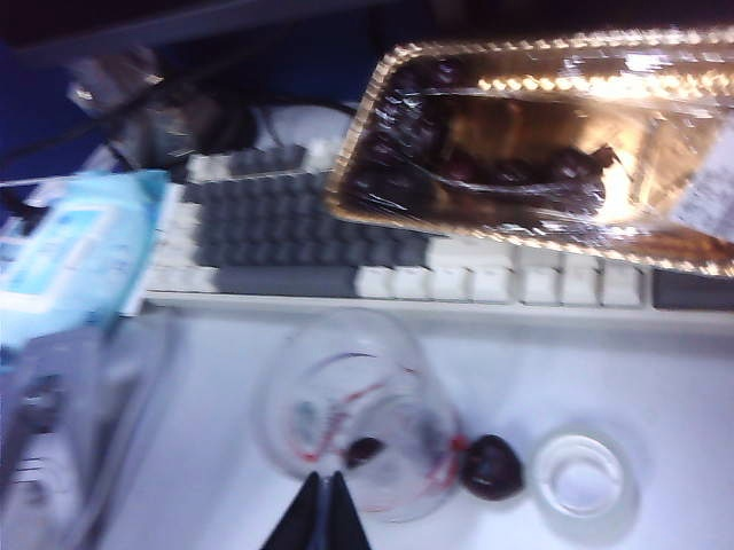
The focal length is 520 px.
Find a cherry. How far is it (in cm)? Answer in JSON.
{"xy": [492, 465], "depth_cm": 24.8}
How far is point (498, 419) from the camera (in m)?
0.280
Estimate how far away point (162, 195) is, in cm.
48.0
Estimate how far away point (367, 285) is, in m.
0.318
